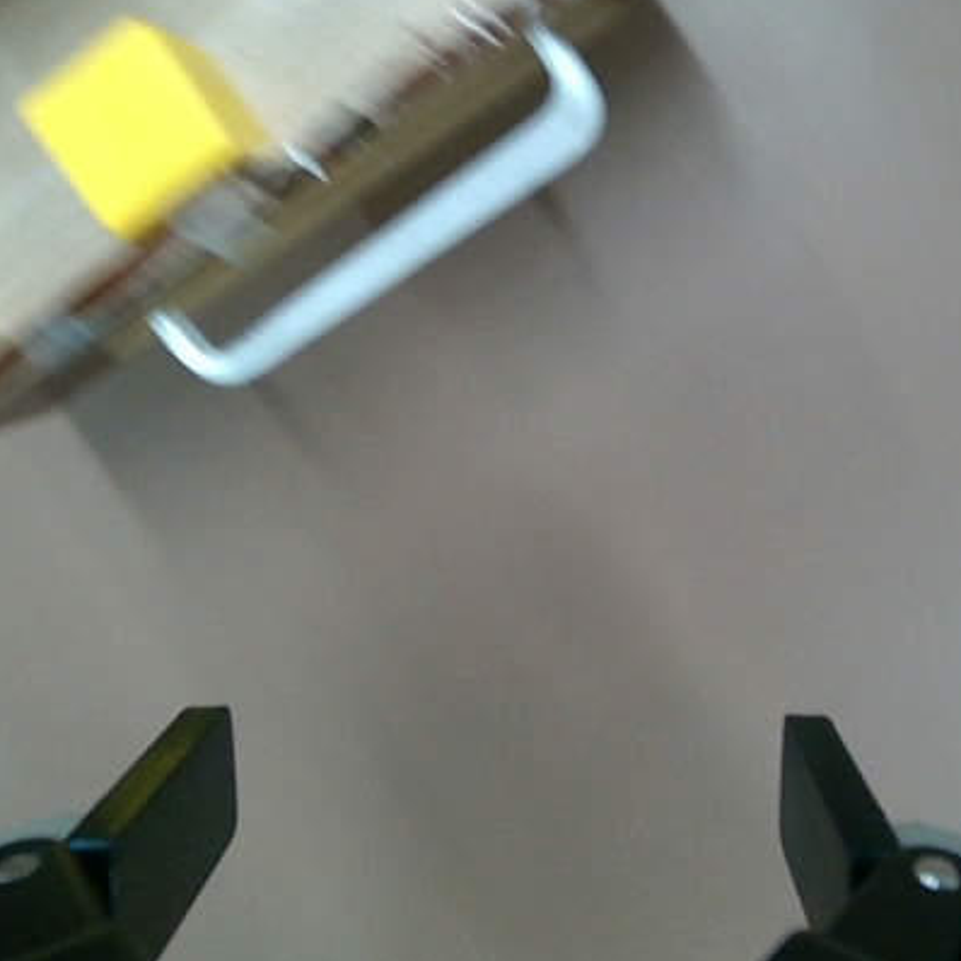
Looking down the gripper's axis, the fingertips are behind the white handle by 0.153 meters.
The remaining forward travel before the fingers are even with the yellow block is 0.141 meters.
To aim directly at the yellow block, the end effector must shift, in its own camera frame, up.
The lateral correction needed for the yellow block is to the left.
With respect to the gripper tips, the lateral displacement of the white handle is 0.008 meters right.
